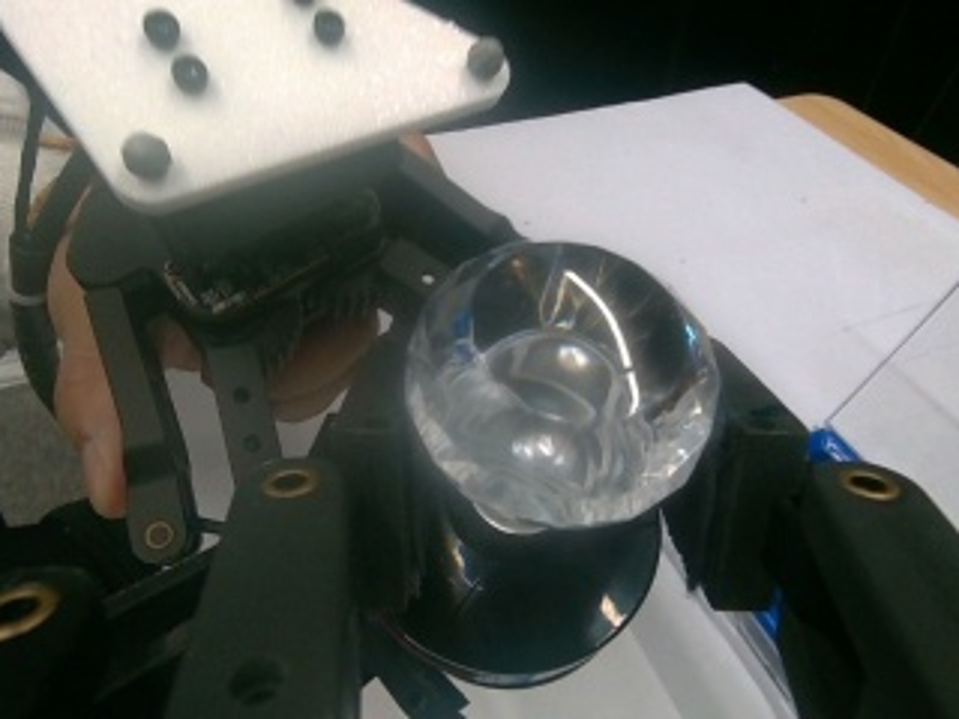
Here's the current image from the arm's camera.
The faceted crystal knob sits 4 inches from the camera.
